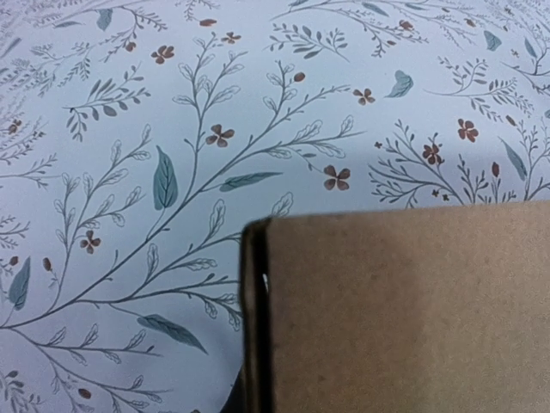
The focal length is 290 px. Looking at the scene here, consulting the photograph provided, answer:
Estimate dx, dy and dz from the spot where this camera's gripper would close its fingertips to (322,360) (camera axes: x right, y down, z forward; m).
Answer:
(0.012, -0.015, -0.030)

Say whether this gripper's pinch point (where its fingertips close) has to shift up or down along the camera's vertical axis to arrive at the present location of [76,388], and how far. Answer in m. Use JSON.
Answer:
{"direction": "down", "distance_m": 0.043}

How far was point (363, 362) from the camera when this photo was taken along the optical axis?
2.42 inches

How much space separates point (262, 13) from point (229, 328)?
0.20 metres

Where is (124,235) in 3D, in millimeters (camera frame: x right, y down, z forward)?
(-73, 16, 131)

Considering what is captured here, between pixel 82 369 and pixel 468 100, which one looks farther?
pixel 468 100

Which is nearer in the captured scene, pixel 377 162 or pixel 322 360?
pixel 322 360

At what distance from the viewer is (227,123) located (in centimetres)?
14.9

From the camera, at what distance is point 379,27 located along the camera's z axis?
0.569ft

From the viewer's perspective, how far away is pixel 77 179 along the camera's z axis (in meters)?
0.14

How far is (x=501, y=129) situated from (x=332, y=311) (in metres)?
0.18

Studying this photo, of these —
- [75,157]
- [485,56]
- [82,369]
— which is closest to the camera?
[82,369]

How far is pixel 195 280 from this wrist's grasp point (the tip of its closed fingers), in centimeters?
5.0

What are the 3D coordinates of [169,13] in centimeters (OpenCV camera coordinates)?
(-7.8, -14.3, 18.1)

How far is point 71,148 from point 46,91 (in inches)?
2.77

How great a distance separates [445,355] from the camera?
0.06m

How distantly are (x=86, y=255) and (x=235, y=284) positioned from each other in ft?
0.26

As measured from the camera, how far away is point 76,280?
4.88 inches

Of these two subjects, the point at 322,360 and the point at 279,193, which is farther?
the point at 279,193

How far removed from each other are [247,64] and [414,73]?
0.10 m

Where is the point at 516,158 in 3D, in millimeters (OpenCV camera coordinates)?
(157, -28, 142)

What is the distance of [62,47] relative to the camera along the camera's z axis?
0.18m

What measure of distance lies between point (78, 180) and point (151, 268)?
0.07 m

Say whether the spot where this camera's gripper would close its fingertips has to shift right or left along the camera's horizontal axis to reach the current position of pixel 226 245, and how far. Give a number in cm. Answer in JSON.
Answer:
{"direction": "left", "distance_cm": 2.1}

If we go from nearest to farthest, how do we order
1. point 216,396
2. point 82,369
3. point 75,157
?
point 216,396 < point 82,369 < point 75,157

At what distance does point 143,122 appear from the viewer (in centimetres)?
15.0

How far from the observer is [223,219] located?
133 mm
